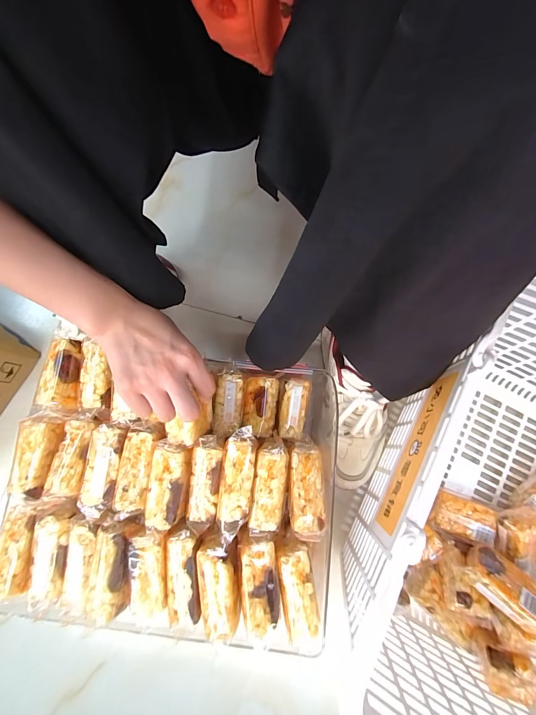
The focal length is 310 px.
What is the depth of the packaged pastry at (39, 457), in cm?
32.1
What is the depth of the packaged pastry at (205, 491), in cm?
31.8
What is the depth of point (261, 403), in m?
0.38
